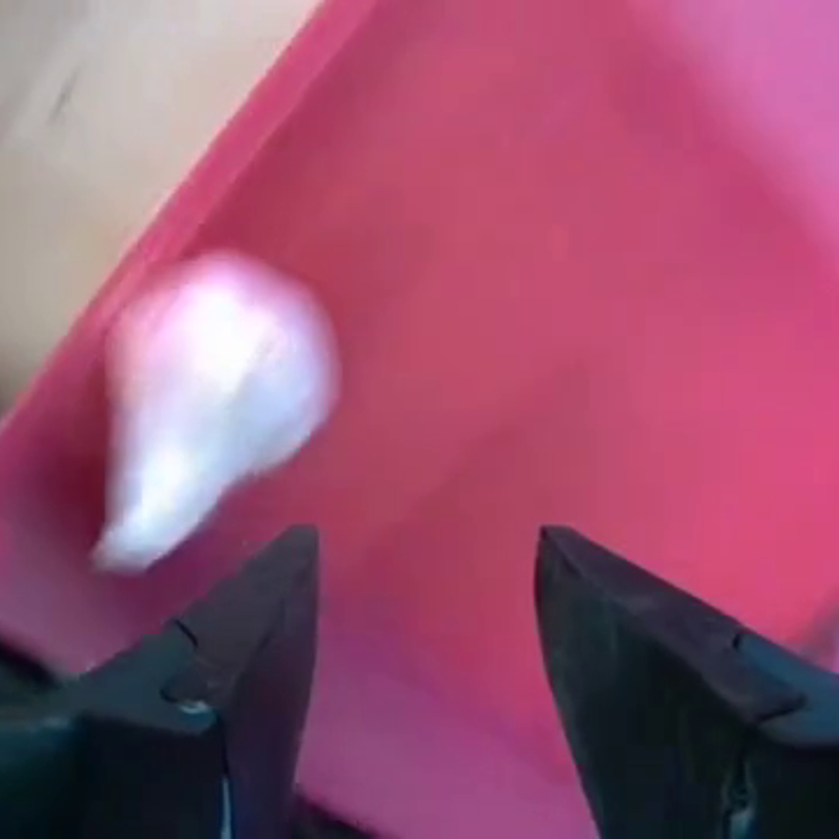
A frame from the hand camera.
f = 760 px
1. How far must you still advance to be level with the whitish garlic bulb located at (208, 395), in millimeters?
65
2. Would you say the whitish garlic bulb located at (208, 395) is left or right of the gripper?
left
